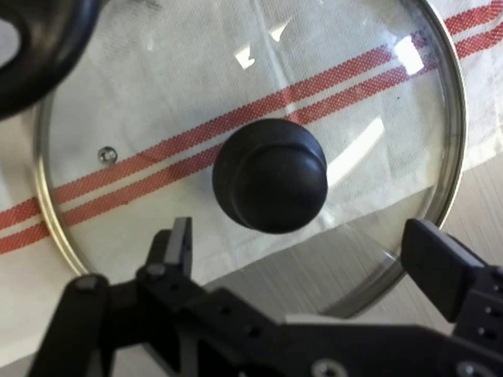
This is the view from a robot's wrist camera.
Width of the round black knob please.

5.6 cm

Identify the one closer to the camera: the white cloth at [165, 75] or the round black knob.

The round black knob

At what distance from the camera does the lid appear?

20.8 cm

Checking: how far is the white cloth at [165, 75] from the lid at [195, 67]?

1.7 cm

